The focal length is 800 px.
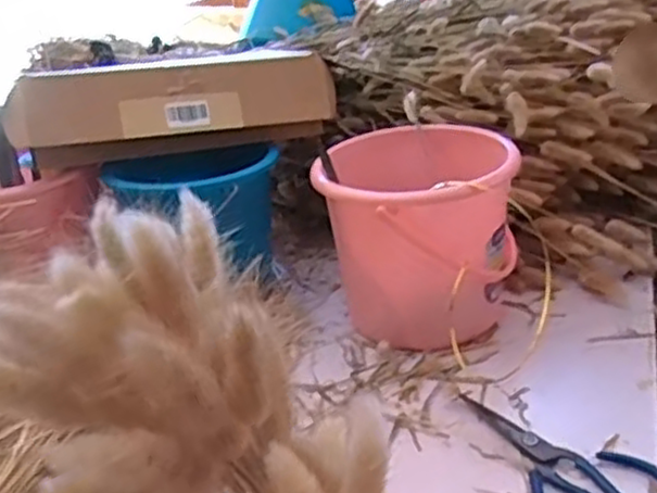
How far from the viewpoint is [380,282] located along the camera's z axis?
0.804 metres

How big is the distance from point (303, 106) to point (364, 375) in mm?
327

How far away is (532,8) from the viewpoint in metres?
1.050

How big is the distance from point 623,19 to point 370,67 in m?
0.317

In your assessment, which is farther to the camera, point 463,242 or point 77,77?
point 77,77

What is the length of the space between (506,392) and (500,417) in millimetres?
40

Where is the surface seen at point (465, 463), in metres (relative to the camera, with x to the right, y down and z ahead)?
(0.117, 0.186, 0.688)

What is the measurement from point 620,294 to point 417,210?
0.965 ft

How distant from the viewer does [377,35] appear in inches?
42.94

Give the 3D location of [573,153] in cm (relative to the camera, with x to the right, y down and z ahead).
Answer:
(28.3, -10.7, 93.0)

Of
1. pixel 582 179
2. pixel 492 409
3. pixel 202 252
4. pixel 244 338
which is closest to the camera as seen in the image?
pixel 244 338

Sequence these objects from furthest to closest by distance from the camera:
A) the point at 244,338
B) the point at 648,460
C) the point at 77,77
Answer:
1. the point at 77,77
2. the point at 648,460
3. the point at 244,338

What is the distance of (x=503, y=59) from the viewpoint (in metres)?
1.016

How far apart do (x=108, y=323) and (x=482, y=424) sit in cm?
53.2

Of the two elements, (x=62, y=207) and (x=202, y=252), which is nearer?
(x=202, y=252)

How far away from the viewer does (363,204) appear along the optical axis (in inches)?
30.04

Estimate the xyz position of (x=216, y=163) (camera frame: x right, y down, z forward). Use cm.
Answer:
(-13.3, -9.9, 94.6)

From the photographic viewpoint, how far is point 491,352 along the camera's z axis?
0.832 meters

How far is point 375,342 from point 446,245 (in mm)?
156

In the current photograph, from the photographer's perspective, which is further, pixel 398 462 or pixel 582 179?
pixel 582 179

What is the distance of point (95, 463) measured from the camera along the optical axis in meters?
0.241

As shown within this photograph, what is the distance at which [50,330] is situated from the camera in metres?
0.253

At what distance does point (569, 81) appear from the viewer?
3.230 feet
